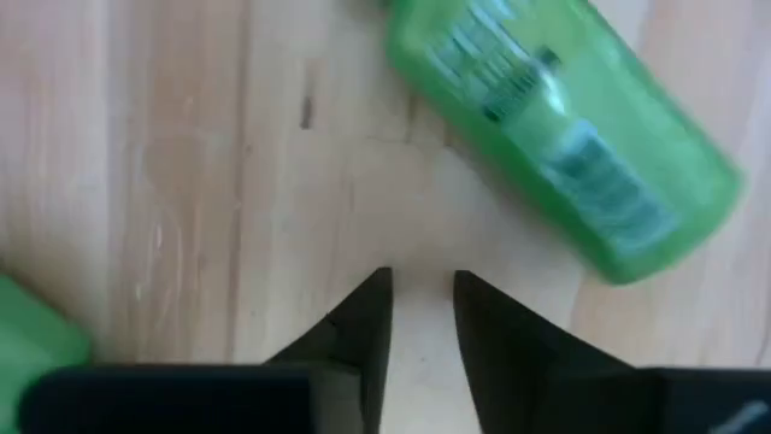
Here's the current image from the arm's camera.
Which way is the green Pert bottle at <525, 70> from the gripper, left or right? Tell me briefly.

The green Pert bottle at <525, 70>? right.

